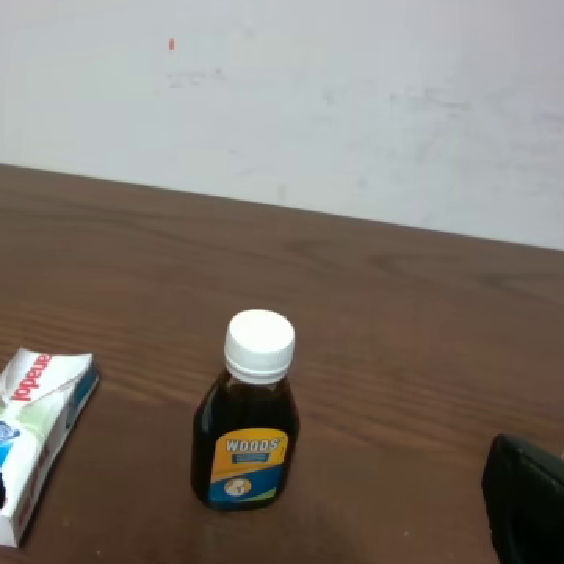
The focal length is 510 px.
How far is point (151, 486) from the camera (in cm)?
27.6
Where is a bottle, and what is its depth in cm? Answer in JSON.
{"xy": [246, 422], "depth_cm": 23.1}
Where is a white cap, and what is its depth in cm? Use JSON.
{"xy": [260, 329], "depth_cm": 22.1}
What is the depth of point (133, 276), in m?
0.453
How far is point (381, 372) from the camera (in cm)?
37.4
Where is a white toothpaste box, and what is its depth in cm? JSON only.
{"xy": [27, 412], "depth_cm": 27.3}
